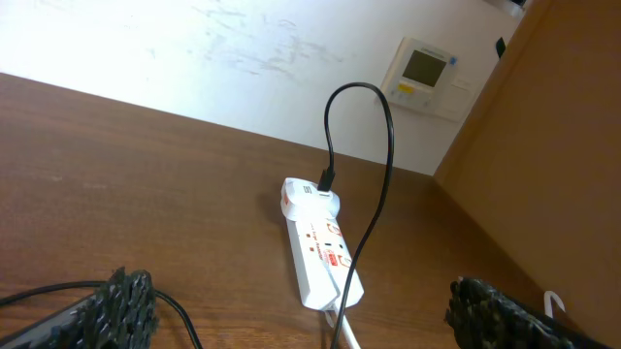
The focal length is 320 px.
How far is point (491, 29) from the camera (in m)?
0.631
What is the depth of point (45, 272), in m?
0.250
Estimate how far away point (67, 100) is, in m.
0.489
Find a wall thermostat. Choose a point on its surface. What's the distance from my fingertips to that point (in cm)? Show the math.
Where the fingertips would meet: at (307, 289), depth ≈ 9.5 cm
Wall thermostat: at (419, 80), depth ≈ 64.6 cm
Ahead = object depth - fingertip depth = 64.6 - 9.5 = 55.1 cm
Right of the fingertips ≈ 23.0 cm
Down from the fingertips ≈ -22.5 cm
Total distance = √(ahead² + right² + down²) = √(55.1² + 23.0² + (-22.5)²) = 63.8 cm
